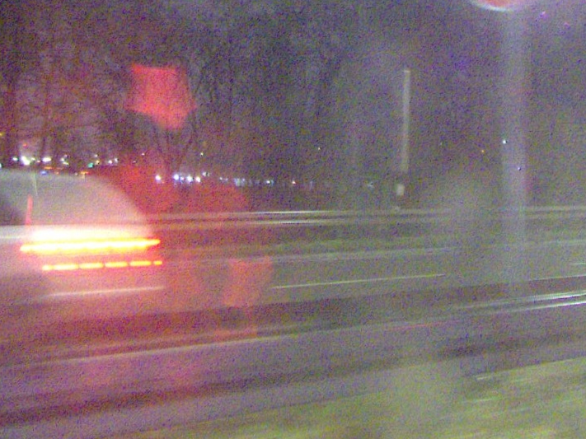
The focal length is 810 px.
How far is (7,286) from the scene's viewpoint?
578 centimetres

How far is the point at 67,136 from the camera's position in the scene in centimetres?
2000

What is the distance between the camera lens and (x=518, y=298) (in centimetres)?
514

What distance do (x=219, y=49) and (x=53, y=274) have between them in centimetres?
4121

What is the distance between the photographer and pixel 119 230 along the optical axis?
246 inches

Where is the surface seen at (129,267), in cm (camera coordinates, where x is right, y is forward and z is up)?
(-124, 622, -34)

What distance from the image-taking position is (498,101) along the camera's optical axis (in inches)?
1165

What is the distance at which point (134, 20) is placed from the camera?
2165 cm

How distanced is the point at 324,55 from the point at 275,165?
29.5 m

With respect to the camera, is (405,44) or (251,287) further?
(405,44)

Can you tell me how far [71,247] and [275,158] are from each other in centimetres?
1374

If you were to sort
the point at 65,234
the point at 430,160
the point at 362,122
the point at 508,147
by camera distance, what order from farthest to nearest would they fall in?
1. the point at 508,147
2. the point at 430,160
3. the point at 362,122
4. the point at 65,234

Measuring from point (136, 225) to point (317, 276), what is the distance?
5.00m

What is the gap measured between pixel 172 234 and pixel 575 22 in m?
3.44

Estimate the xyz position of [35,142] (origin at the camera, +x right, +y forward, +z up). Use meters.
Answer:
(-6.47, 20.27, 1.85)

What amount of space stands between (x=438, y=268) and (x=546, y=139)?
16334 mm

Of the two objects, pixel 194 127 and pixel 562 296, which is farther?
pixel 194 127

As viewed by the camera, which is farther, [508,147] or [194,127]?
[508,147]

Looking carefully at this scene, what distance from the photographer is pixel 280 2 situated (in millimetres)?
44116

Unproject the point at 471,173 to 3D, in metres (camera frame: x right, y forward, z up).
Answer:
(5.17, 23.48, 1.31)

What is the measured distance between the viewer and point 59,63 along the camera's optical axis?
20.4 meters

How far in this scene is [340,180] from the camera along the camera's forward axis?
17881mm

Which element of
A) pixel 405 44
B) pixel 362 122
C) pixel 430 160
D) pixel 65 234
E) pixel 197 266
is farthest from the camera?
pixel 405 44
